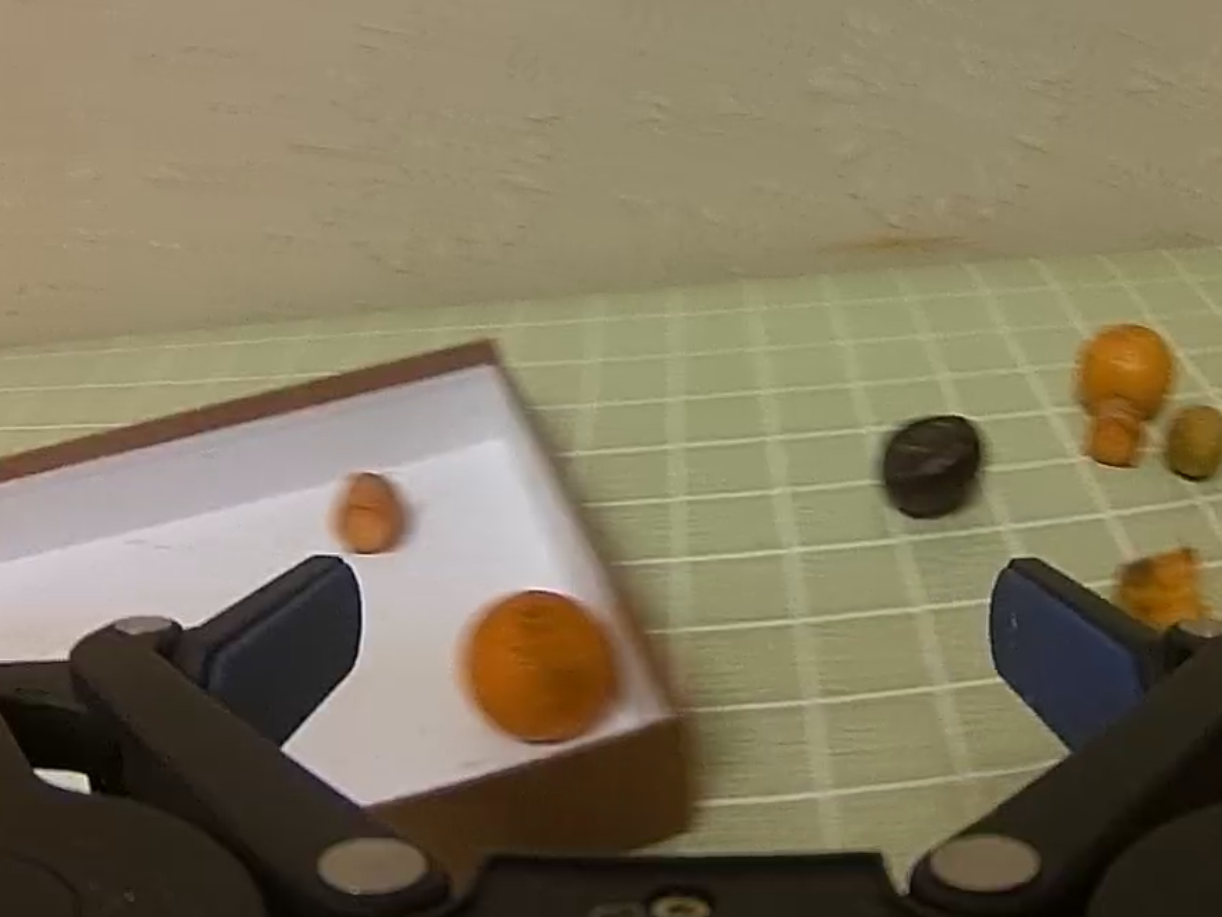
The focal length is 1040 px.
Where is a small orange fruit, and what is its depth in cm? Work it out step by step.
Pixel: (540, 656)
Endpoints: (463, 666), (614, 666)
Size in the image = 614 - 463 = 151 px
Actual size ≈ 4.0 cm
Depth = focal length · actual size / size in the image = 1040 · 4.0 / 151 = 27.5 cm
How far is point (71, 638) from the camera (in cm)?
30.9
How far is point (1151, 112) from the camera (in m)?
0.513
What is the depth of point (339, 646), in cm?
12.7
